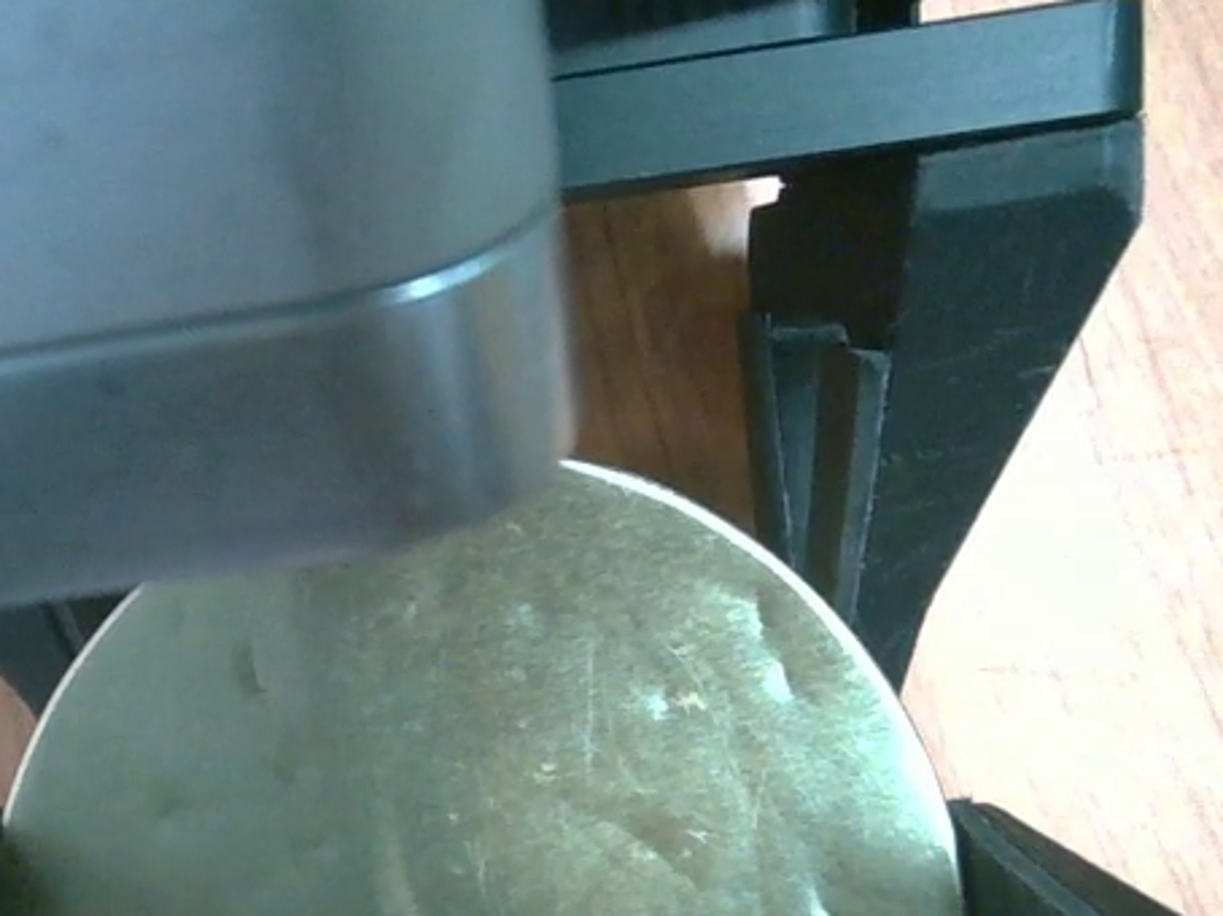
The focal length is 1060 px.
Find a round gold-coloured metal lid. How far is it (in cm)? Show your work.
Pixel: (534, 825)
Endpoints: (9, 802), (941, 802)
Size in pixels = 941 - 9 = 932 px
Actual size ≈ 7.9 cm
Depth = focal length * actual size / size in pixels = 1060 * 7.9 / 932 = 9.0 cm
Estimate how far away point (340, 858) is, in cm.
8.8
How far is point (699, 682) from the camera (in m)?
0.089
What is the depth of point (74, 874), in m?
0.089
